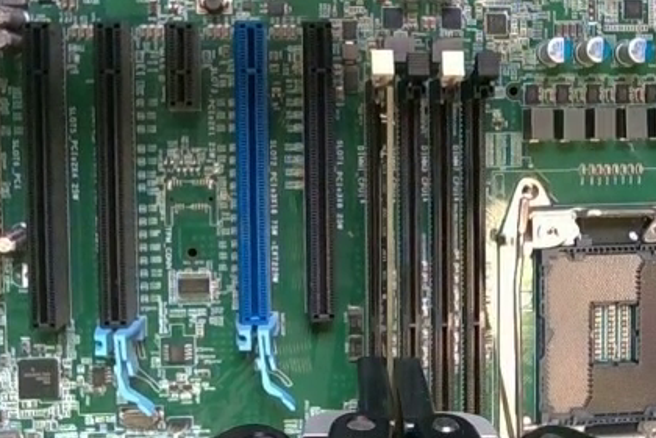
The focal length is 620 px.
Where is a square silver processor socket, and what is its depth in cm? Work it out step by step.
Pixel: (619, 310)
Edges: (612, 251), (612, 421)
Apparent size = 421 - 251 = 170 px
Actual size ≈ 5.7 cm
Depth = focal length · actual size / apparent size = 620 · 5.7 / 170 = 20.8 cm
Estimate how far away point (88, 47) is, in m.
0.189
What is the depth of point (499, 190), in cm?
20.0
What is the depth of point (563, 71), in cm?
20.1
